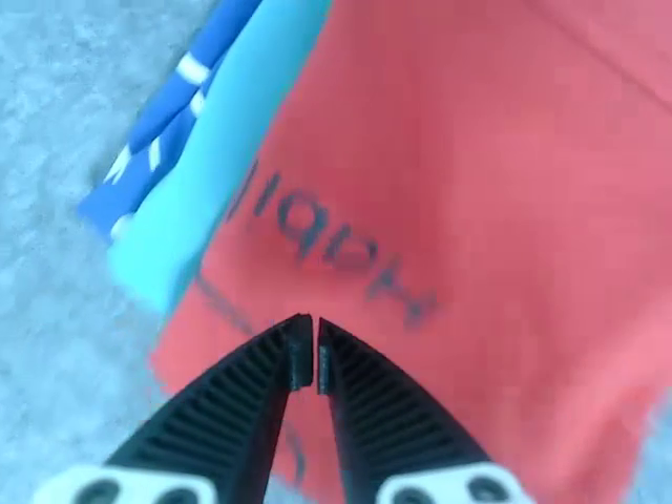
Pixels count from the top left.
> If I'm looking through this camera, how far away is the dark blue shirt at column 174, row 100 (m)? Number only.
0.158
> How far are the dark blue shirt at column 174, row 100 and the surface at column 341, row 366 from each other (m)? Number only.
0.107
> Which of these is closer to the viewer: the surface at column 571, row 289 or the surface at column 341, row 366?
surface at column 341, row 366
> Distance of the surface at column 123, row 154 from the lens (m)? Number only.
0.165
> Which is nearer to the camera, would you say: the light blue shirt at column 226, row 158 or the surface at column 328, row 339?
surface at column 328, row 339
> Work out how far the light blue shirt at column 226, row 158 is from the surface at column 123, row 154. In m, please. Number only.
0.038
> Checking: how far is the surface at column 151, row 57 from my camera right now (m)? Number only.
0.156
> Are the camera and the surface at column 544, row 197 separated by more than 0.084 m?
Yes.
